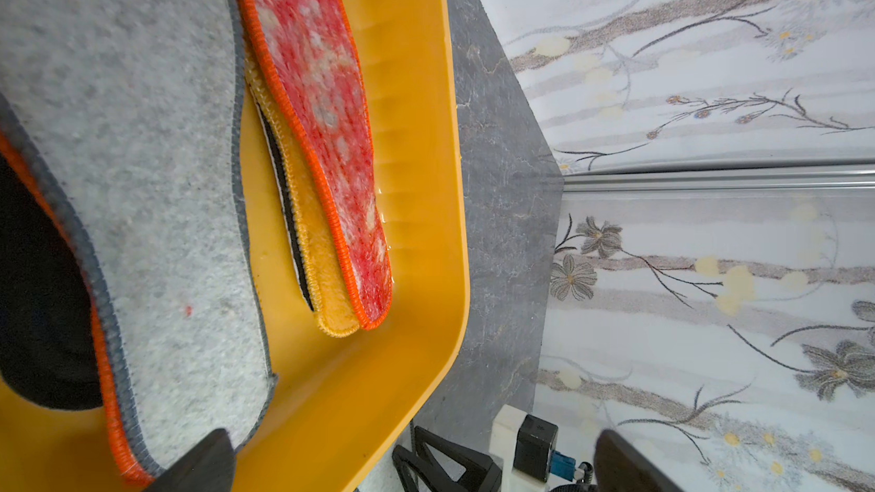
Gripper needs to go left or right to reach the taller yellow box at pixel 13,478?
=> left
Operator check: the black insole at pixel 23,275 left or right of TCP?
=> left
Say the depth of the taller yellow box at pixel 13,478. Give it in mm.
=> 117 mm
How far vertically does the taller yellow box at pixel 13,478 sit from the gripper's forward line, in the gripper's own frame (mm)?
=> 29 mm down
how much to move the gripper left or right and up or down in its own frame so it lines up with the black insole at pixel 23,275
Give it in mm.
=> 141 mm left, then 25 mm up
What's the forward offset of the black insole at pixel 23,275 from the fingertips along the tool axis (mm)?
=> 46 mm
